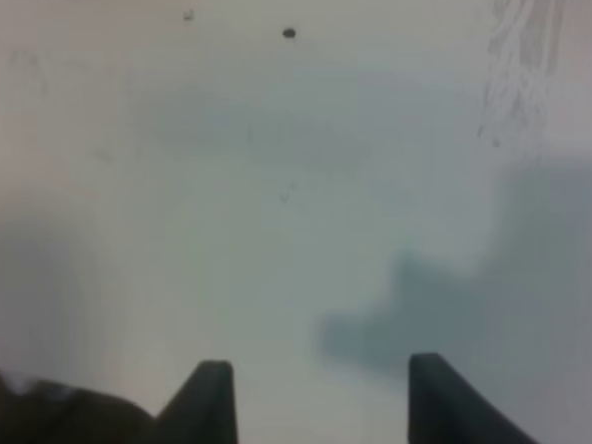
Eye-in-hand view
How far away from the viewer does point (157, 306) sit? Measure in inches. Estimated at 13.5 inches.
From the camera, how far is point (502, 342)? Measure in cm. Point (502, 342) sits about 33.8 centimetres away.
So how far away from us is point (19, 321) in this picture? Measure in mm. Around 340 millimetres.
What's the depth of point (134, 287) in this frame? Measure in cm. It's 34.6 centimetres away.
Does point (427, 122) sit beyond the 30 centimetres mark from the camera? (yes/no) Yes
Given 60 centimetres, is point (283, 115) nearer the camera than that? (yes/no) Yes
